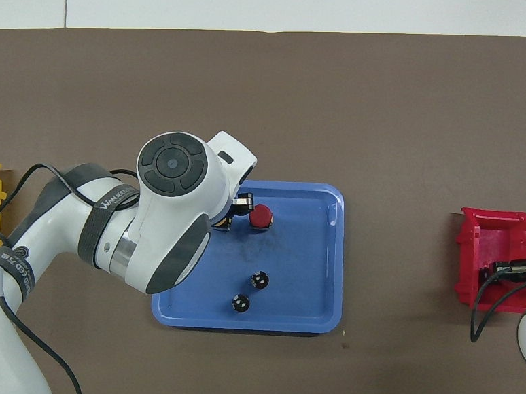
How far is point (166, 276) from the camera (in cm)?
49.4
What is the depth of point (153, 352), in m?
0.837
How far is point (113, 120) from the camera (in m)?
0.885
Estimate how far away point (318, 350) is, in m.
0.837
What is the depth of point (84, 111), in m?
0.884
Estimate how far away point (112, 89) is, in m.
0.889
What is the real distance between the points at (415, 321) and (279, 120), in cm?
44.7
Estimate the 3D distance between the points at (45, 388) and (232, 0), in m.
0.791
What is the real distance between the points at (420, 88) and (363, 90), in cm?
10.8
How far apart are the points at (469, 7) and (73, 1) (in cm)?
77.3
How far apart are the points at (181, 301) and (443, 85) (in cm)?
64.0
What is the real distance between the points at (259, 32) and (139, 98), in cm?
26.2
